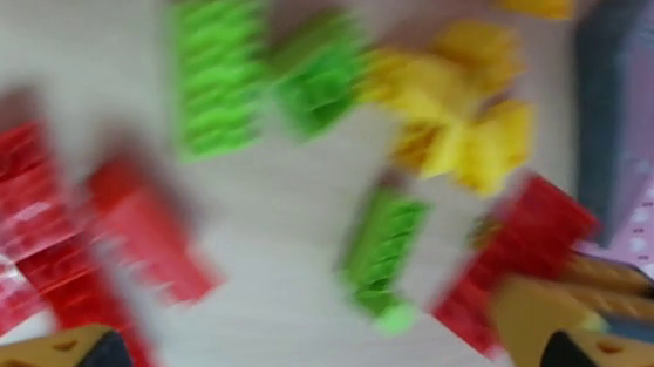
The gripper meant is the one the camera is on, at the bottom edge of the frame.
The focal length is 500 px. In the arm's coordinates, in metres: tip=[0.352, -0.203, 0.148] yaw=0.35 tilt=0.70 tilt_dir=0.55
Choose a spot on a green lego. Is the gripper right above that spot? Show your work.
Green lego: pixel (216, 31)
Where the gripper would land: (122, 147)
Error right in the image ~ 0.037 m
Error up in the image ~ 0.045 m
Image right, in the arm's axes = (cos(yaw), sin(yaw)) = (cos(0.35), sin(0.35)) = (0.939, 0.343)
Image up, in the arm's axes = (-sin(yaw), cos(yaw)) = (-0.343, 0.939)
Move = error right * image right + error up * image up = 0.037 * (0.939, 0.343) + 0.045 * (-0.343, 0.939) = (0.019, 0.055) m
Goal = tip + move = (0.352, -0.203) + (0.019, 0.055) = (0.371, -0.148) m
Length of the move = sqrt(0.019**2 + 0.055**2) = 0.058 m
Lined up (within 0.02 m)? 0.058 >= 0.02, so no
